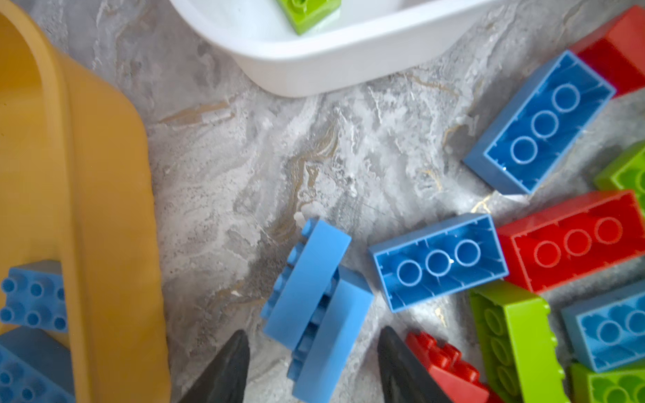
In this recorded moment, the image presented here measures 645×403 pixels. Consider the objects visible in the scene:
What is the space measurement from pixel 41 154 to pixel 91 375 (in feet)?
0.49

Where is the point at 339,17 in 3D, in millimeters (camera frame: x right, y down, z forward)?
(10, -105, 147)

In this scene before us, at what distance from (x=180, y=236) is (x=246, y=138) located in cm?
7.5

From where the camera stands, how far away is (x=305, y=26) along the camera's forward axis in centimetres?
14.3

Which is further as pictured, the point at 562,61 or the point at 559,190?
the point at 559,190

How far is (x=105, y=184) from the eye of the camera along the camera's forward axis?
0.11m

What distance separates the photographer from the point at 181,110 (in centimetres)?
15.1

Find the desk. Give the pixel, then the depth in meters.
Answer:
[238,166], 0.151 meters

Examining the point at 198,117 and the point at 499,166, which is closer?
the point at 499,166

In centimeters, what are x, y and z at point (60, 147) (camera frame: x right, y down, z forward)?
(-10.1, -2.0, 8.6)

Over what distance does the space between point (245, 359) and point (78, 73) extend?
14.1 cm

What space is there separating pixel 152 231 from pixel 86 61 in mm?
118

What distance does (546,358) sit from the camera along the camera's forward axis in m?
0.12

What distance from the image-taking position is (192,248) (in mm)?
151

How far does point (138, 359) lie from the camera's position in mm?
118

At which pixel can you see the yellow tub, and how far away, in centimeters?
(94, 210), 10.0 centimeters

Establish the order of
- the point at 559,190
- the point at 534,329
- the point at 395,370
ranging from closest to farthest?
the point at 395,370
the point at 534,329
the point at 559,190

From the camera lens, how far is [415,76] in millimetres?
150

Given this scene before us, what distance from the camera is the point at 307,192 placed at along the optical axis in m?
0.15
